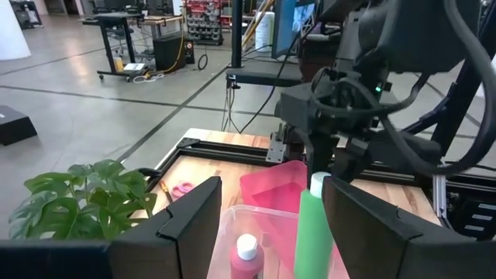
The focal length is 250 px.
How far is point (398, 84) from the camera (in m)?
4.212
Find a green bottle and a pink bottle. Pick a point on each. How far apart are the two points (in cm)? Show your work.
Green bottle: pixel (314, 237), depth ~ 30.8 cm
Pink bottle: pixel (246, 252), depth ~ 33.4 cm
Offset across the image ~ 8.9 cm
Depth offset = 33.4 - 30.8 = 2.6 cm
Straight-line distance = sqrt(offset across the image**2 + depth offset**2) = sqrt(8.9**2 + 2.6**2) = 9.3 cm
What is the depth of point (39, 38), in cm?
581.2
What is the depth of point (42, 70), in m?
4.496
